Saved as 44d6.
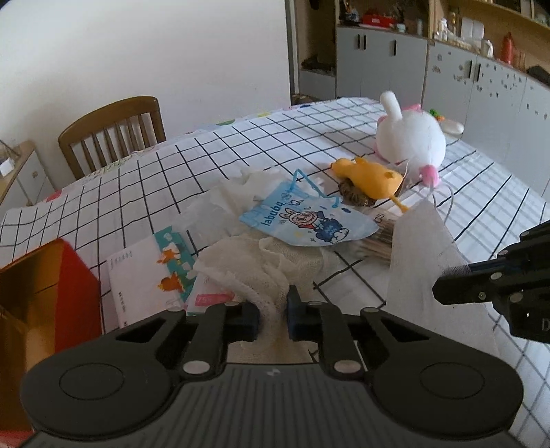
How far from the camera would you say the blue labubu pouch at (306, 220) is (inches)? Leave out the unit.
8.9
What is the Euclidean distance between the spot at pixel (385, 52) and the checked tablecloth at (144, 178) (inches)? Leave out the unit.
89.2
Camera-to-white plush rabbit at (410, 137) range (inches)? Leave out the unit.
11.3
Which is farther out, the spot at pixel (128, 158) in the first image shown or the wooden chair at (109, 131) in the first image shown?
wooden chair at (109, 131) in the first image shown
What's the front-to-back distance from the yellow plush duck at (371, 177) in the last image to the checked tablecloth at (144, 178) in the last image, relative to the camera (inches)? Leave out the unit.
4.0
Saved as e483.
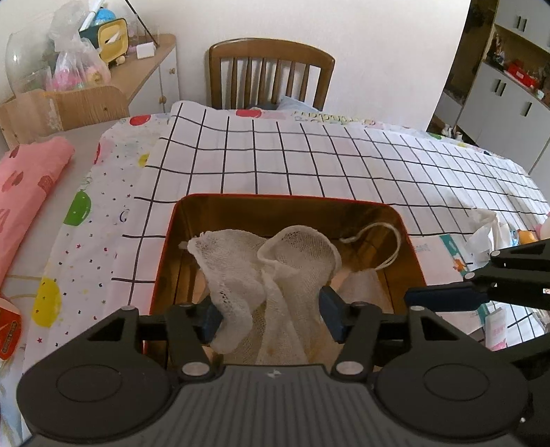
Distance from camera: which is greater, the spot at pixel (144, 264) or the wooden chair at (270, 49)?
wooden chair at (270, 49)
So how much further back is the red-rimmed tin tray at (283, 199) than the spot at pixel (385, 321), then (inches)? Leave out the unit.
4.6
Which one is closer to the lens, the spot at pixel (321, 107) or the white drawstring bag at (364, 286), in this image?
white drawstring bag at (364, 286)
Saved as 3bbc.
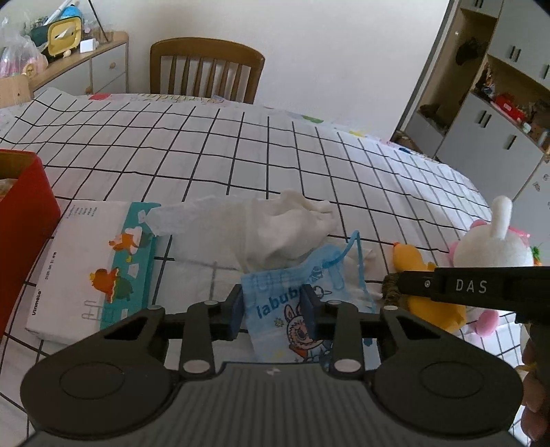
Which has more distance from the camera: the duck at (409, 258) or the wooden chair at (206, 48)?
wooden chair
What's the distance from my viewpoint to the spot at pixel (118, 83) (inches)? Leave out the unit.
30.0
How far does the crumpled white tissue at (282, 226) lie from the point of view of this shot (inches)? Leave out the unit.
6.5
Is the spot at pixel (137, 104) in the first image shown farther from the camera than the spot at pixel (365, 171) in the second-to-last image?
Yes.
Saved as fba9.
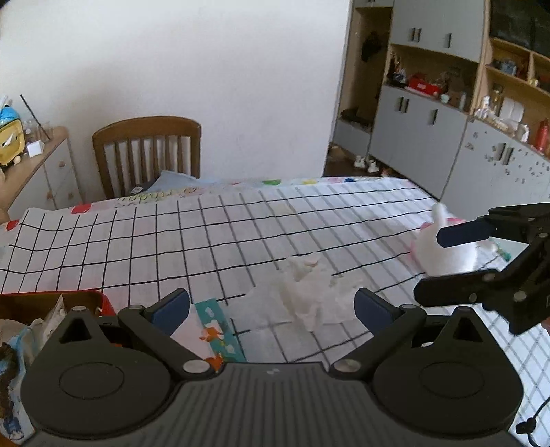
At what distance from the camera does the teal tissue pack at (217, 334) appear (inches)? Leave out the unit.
8.9
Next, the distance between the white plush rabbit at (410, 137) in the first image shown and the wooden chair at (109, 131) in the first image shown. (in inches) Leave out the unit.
41.2
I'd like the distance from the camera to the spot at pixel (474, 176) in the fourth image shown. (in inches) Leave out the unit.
59.8
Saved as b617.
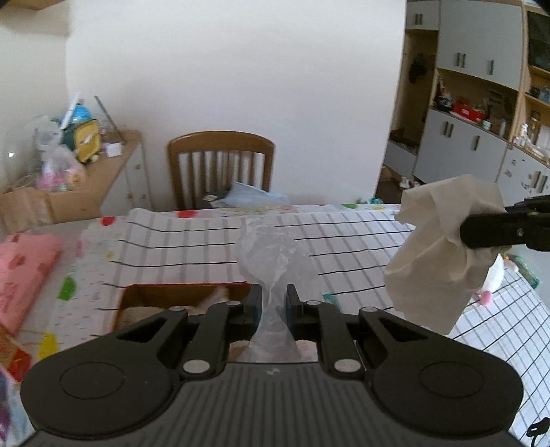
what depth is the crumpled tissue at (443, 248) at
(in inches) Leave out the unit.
5.5
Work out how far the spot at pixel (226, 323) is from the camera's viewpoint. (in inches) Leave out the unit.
3.3
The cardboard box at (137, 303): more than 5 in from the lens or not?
Yes.
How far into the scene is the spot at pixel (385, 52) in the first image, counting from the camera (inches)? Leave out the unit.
65.7
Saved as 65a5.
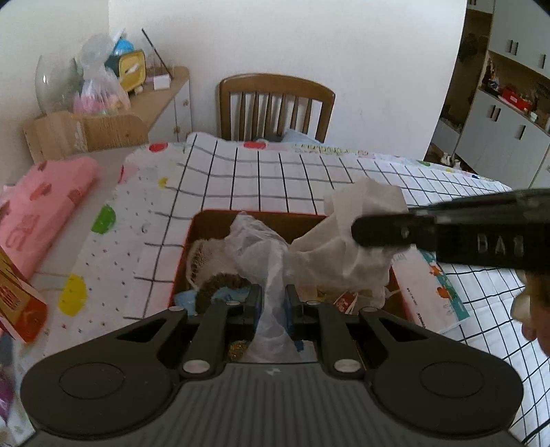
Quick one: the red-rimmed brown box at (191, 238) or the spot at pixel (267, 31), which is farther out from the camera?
spot at pixel (267, 31)
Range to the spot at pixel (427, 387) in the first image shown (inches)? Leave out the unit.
1.7
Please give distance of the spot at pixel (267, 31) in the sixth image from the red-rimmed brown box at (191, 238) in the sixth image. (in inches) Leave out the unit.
38.6
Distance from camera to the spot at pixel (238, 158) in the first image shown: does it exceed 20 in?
No.
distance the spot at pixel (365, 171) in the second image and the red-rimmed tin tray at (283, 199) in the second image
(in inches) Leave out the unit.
7.5
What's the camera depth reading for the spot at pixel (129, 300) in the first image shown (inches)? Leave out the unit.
7.3
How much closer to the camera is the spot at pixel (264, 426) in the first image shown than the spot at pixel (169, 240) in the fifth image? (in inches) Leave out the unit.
16.5
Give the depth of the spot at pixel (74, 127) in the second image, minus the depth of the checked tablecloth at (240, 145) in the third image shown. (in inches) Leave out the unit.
2.4
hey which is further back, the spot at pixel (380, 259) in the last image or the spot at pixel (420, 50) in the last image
spot at pixel (420, 50) in the last image
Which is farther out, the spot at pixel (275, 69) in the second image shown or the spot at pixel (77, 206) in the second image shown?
spot at pixel (275, 69) in the second image shown
